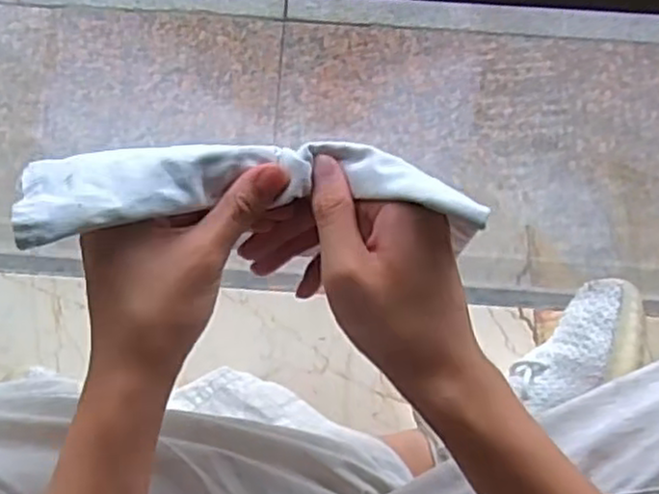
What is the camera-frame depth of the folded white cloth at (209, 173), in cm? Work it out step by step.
Edge pixels: (13, 202), (486, 206)
Physical size across the line of sight ≈ 22.4 cm
Apparent size = sqrt((486 - 13)^2 + (206 - 202)^2) = 473 px
Focal length ≈ 710 px
Depth = focal length * physical size / apparent size = 710 * 22.4 / 473 = 33.6 cm
